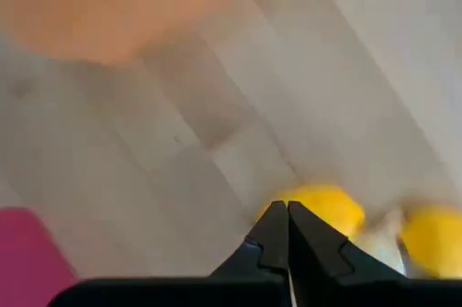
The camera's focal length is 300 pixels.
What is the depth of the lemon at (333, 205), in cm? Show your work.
Actual size ~ 5.4 cm
Edge pixels: (297, 187), (364, 222)
Apparent size = sqrt((364 - 297)**2 + (222 - 187)**2) = 76 px
Depth = focal length * actual size / apparent size = 300 * 5.4 / 76 = 21.3 cm
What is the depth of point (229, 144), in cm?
22.6
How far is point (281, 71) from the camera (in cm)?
22.0
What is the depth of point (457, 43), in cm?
21.6
